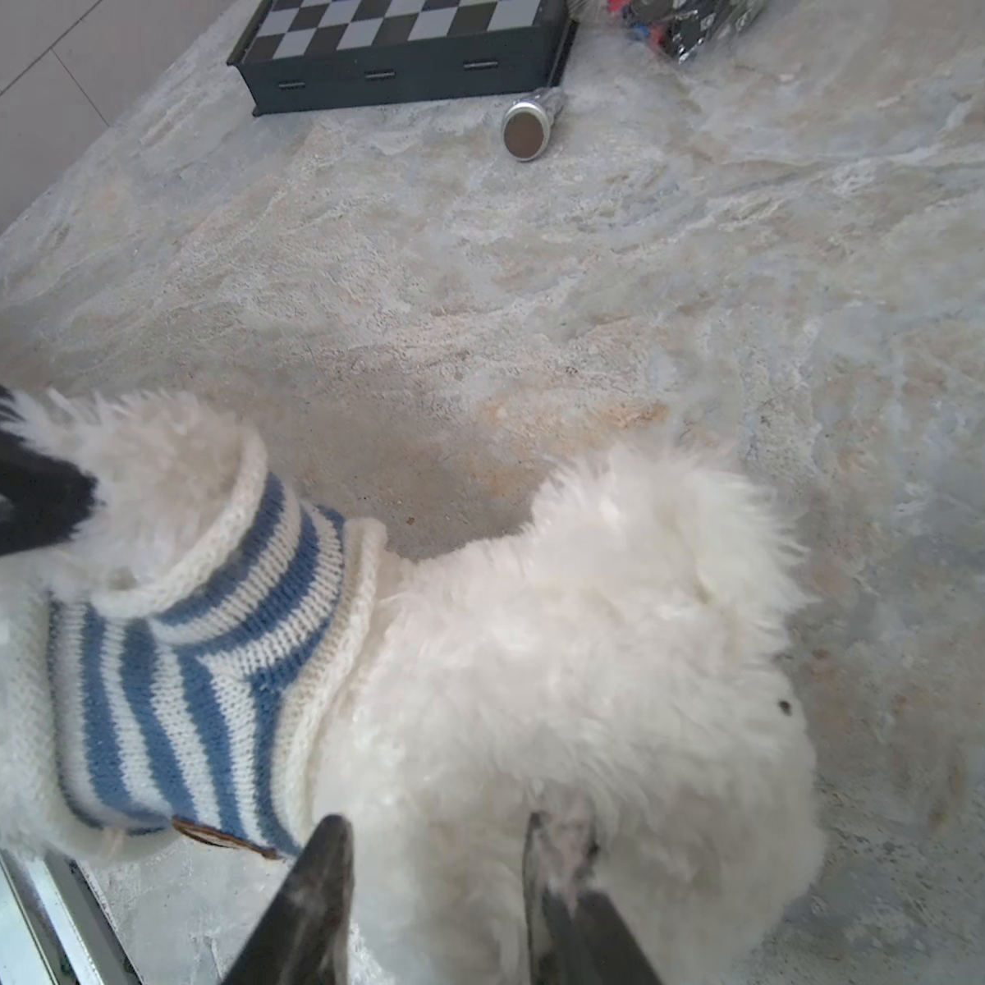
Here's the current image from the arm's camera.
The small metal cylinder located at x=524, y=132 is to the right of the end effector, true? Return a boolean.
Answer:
true
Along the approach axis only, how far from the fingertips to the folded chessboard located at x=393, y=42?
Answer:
0.404 m.
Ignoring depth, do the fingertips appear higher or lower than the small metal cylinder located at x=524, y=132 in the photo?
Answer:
In the photo, the fingertips appear lower than the small metal cylinder located at x=524, y=132.
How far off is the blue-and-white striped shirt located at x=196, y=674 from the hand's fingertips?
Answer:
The gap is 0.064 m.
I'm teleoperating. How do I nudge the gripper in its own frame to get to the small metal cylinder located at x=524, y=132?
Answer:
Go 0.062 m right, 0.137 m up and 0.331 m forward.
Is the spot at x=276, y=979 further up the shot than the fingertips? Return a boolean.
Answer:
False.
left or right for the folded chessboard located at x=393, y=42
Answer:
My answer: left.
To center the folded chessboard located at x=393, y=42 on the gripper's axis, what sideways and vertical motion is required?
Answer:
The alignment correction needed for the folded chessboard located at x=393, y=42 in the tool frame is 0.017 m left and 0.193 m up.
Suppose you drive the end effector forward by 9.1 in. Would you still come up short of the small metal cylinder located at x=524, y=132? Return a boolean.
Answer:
true
